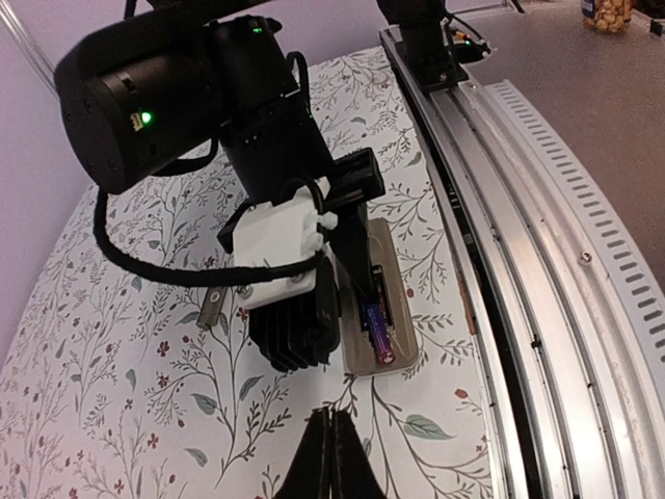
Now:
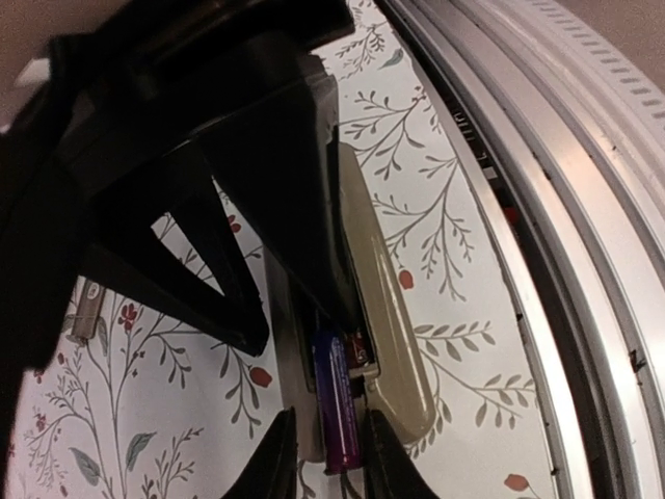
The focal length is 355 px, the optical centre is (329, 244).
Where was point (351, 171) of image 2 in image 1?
[385, 234]
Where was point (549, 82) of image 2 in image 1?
[510, 177]
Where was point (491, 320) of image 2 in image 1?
[452, 313]
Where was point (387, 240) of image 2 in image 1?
[401, 273]
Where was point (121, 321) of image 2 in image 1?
[238, 315]
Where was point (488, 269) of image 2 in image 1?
[453, 289]
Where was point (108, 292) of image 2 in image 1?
[227, 298]
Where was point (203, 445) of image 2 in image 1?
[295, 379]
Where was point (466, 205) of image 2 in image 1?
[445, 255]
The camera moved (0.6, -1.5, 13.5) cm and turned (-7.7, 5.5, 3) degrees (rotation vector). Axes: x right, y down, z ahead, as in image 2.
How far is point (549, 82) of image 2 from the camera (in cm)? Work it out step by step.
In image 1: (510, 177)
Lens distortion: too large to triangulate
Estimated depth ≈ 16.4 cm
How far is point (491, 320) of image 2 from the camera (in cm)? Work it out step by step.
In image 1: (452, 313)
Lens distortion: too large to triangulate
Estimated depth ≈ 11.9 cm
